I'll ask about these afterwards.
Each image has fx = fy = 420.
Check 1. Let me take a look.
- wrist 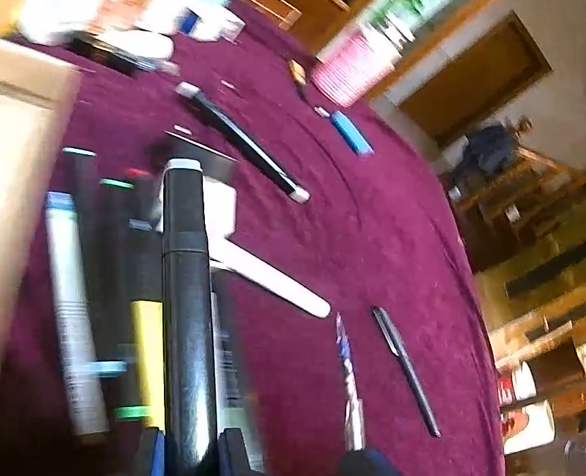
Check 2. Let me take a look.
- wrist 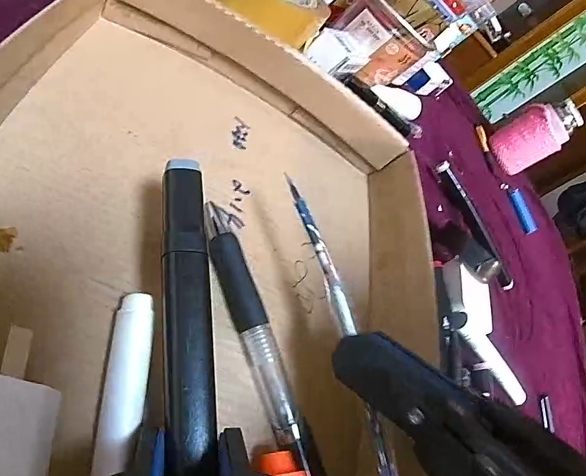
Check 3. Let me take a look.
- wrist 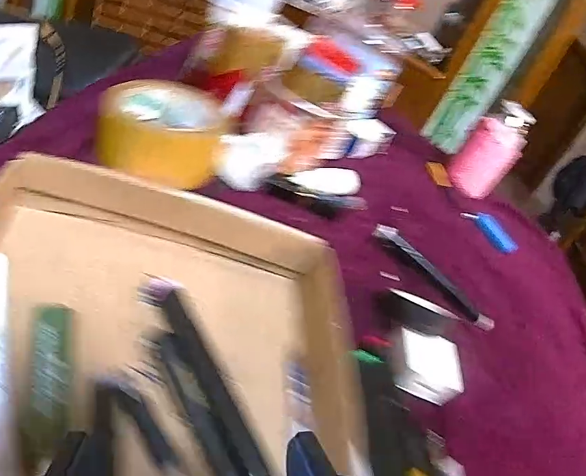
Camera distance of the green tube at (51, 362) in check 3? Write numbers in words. sixteen centimetres
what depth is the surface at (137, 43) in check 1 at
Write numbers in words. thirty-five centimetres
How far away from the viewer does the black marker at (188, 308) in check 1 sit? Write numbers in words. twelve centimetres
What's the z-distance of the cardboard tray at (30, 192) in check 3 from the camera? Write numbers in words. twenty-three centimetres
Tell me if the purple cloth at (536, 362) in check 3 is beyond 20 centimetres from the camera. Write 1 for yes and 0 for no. 1
